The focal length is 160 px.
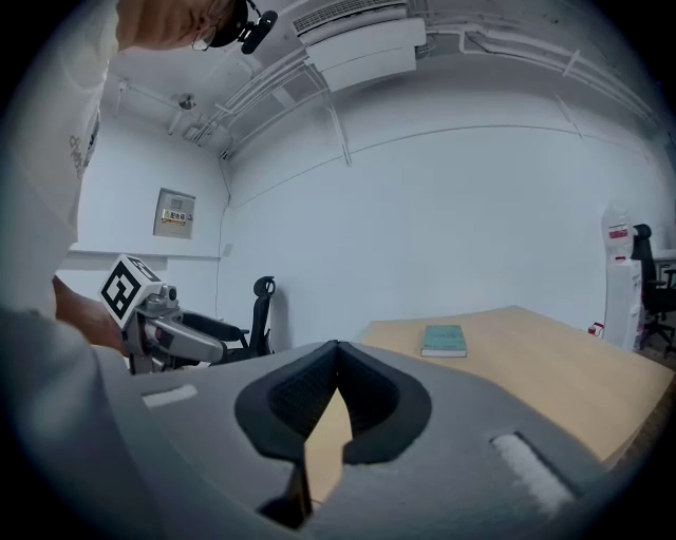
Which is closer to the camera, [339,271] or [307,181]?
[339,271]

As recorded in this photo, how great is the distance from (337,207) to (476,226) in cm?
100.6

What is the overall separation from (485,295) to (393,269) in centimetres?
63.7

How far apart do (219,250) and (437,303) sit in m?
2.306

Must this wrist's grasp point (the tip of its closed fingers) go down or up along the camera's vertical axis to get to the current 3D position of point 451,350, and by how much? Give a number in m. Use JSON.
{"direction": "down", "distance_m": 0.241}

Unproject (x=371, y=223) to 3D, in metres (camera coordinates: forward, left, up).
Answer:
(1.119, -0.226, 0.314)

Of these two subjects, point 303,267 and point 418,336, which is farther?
point 303,267

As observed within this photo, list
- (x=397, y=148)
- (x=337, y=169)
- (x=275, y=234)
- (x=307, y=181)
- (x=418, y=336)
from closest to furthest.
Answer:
(x=418, y=336)
(x=397, y=148)
(x=337, y=169)
(x=307, y=181)
(x=275, y=234)

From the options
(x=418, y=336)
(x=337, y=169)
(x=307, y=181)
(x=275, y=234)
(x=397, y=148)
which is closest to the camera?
(x=418, y=336)

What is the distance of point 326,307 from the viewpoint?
1.257m

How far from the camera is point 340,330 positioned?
3.957 ft

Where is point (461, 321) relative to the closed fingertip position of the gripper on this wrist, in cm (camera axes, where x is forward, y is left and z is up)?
(64.6, -68.8, -25.4)

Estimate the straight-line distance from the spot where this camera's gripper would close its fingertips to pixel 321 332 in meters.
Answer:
1.278

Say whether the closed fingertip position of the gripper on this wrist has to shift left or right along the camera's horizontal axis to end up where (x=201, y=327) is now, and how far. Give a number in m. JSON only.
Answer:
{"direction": "left", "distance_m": 0.216}

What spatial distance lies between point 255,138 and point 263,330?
2315 millimetres

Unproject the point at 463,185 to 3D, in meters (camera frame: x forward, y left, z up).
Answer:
(0.864, -0.838, 0.556)

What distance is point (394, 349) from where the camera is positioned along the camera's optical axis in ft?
1.992

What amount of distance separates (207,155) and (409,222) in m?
2.598

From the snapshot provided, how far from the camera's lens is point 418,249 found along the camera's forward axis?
98.9cm

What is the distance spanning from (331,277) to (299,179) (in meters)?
0.970

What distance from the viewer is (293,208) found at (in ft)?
4.599

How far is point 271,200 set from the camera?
1517mm

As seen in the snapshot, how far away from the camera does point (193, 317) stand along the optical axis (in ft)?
0.644

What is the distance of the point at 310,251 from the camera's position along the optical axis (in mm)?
1321

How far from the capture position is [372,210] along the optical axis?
3.664 ft

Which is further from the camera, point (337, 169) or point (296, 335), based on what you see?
point (296, 335)

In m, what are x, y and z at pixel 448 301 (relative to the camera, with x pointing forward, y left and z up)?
(0.906, -0.697, -0.222)
